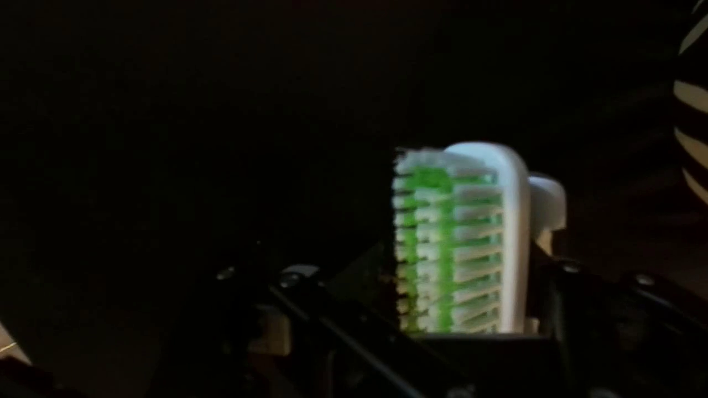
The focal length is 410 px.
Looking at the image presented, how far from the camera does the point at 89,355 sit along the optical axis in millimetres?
130

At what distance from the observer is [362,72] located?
0.146 meters

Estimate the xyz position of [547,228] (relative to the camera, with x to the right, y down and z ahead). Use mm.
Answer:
(71, 10, 150)

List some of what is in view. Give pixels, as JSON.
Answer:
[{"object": "brush", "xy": [453, 242]}]

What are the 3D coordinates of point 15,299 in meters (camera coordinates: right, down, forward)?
(-0.103, 0.030, 0.122)

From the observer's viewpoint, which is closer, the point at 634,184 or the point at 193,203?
the point at 193,203

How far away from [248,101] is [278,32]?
0.025 metres

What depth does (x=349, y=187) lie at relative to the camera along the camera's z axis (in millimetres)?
150

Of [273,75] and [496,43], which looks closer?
[273,75]

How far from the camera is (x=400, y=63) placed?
0.150 metres

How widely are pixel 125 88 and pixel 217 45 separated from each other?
0.101 feet

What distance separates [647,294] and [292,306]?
0.313ft

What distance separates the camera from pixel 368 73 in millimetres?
146

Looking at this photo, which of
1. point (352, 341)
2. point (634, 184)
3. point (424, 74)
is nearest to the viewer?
point (352, 341)

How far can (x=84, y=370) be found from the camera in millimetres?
130

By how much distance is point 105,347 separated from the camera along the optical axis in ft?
0.429

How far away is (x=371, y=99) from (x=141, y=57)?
7.5cm

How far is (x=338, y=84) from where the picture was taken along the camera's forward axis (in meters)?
0.144
